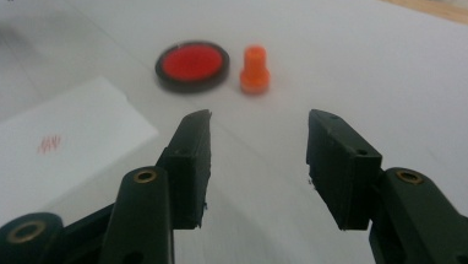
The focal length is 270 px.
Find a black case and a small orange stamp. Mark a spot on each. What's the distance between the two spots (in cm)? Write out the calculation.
Black case: at (192, 65), depth ~ 24.1 cm
Small orange stamp: at (255, 71), depth ~ 21.8 cm
Difference in the image plane ~ 5.6 cm
Depth difference = 24.1 - 21.8 = 2.3 cm
Distance = sqrt(difference in the image plane**2 + depth difference**2) = sqrt(5.6**2 + 2.3**2) = 6.1 cm
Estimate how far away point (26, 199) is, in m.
0.169
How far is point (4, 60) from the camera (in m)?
0.281
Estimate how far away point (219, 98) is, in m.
0.226
